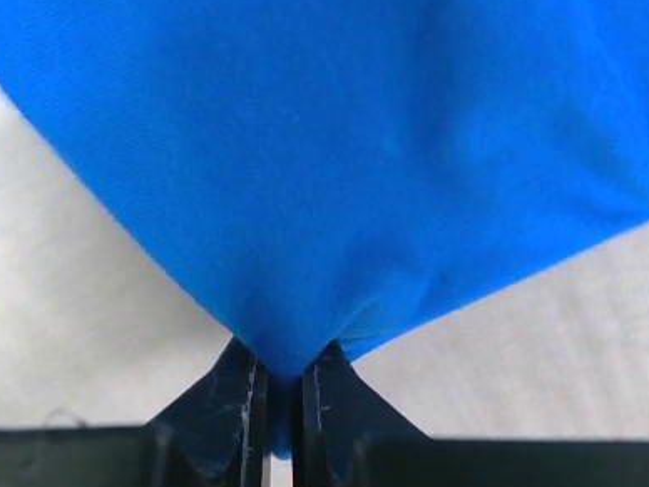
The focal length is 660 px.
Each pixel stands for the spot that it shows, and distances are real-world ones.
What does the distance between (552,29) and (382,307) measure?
0.068 metres

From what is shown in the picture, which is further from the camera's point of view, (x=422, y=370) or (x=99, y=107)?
(x=422, y=370)

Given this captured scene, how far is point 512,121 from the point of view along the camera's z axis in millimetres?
140

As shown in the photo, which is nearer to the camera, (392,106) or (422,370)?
(392,106)

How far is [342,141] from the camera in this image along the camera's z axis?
0.449 feet

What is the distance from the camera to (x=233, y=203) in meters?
0.133

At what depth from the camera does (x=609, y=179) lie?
15.4 cm

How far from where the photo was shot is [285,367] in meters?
0.120

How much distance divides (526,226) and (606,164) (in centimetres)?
2.2

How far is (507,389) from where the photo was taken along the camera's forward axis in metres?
0.193

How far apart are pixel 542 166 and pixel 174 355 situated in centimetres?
9.6

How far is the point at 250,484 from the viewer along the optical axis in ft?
0.265

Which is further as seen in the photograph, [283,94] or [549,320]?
[549,320]

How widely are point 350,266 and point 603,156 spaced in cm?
6.2

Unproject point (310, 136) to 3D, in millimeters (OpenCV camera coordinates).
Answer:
(-3, -22, 135)

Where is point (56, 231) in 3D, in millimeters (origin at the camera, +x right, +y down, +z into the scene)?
(-58, -2, 138)

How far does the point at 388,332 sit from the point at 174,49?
0.080 meters

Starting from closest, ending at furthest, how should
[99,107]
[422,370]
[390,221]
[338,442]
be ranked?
[338,442] → [99,107] → [390,221] → [422,370]

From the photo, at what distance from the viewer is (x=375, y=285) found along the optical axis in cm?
14.3

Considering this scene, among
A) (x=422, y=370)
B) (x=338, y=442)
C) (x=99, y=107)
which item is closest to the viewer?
(x=338, y=442)

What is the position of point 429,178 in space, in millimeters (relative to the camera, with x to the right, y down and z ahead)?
(22, -14, 143)

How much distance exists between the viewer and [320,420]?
0.086 meters

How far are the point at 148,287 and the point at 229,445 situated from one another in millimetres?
79
